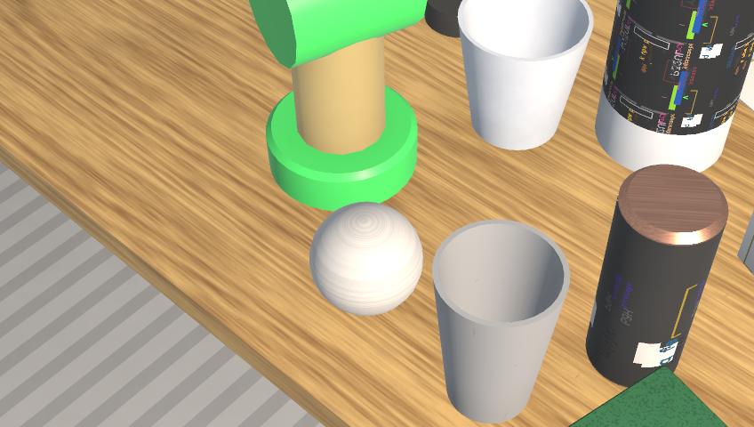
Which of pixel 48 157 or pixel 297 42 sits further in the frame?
pixel 48 157

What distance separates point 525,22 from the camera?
73.5 cm

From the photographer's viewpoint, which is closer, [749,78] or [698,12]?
[698,12]

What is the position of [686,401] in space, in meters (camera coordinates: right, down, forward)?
(0.161, 0.098, 0.561)

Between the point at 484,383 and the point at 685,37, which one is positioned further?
the point at 685,37

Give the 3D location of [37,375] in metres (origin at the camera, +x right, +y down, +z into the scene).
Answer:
(-0.473, 0.226, 1.503)

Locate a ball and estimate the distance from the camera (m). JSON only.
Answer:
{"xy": [365, 258], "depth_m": 0.599}

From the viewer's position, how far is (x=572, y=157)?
28.74 inches

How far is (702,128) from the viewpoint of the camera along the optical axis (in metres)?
0.684

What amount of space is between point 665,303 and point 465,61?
231 mm

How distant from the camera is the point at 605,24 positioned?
82.3 centimetres

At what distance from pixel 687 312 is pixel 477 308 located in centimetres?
11.2

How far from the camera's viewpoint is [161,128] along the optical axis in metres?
0.756

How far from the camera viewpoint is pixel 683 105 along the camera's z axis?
0.667 m

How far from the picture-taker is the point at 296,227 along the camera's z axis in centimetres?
69.3

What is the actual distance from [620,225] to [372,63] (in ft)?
0.632

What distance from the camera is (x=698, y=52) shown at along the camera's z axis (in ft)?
2.083

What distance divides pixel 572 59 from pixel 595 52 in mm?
137
